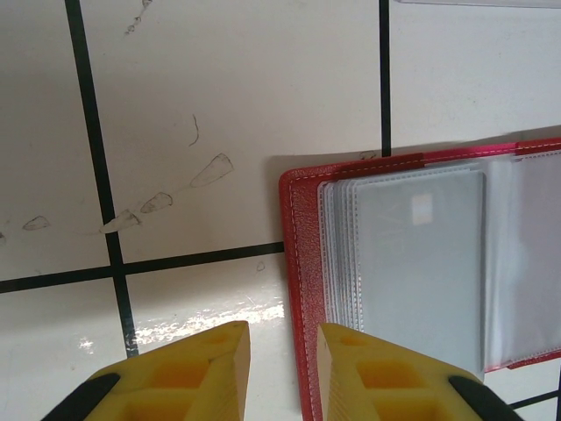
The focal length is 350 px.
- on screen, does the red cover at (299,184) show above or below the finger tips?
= above
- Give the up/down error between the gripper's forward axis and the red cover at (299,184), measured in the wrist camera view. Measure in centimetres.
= up by 2.8
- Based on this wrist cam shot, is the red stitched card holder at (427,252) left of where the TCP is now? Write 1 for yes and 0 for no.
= 0
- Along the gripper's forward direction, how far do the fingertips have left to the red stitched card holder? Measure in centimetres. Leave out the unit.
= 3.8
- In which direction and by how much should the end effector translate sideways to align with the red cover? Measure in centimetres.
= right by 0.5
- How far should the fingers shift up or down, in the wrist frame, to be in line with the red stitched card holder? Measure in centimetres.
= up by 0.3
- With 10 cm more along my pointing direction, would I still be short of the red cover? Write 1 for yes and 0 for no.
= 0
